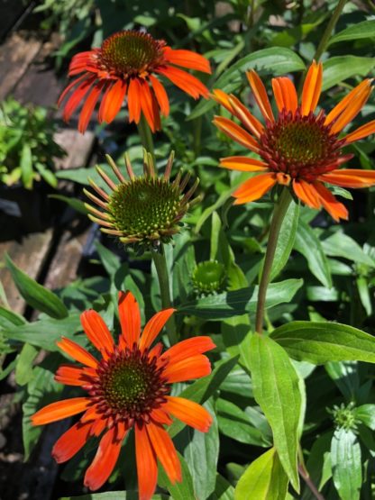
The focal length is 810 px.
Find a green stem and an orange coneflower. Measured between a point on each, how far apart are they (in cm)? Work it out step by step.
Green stem: pixel (271, 254), depth ≈ 32.9 cm
Orange coneflower: pixel (129, 395), depth ≈ 32.8 cm
Gap across the image ≈ 8.2 cm
Depth gap = 32.9 − 32.8 = 0.1 cm
Total distance = √(gap across the image² + depth gap²) = √(8.2² + 0.1²) = 8.2 cm
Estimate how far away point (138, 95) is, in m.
0.388
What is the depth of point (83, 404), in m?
0.328
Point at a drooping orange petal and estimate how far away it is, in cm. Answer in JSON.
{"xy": [104, 459], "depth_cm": 31.1}
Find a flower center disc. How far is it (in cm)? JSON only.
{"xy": [299, 144], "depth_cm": 30.8}
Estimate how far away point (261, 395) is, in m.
0.340
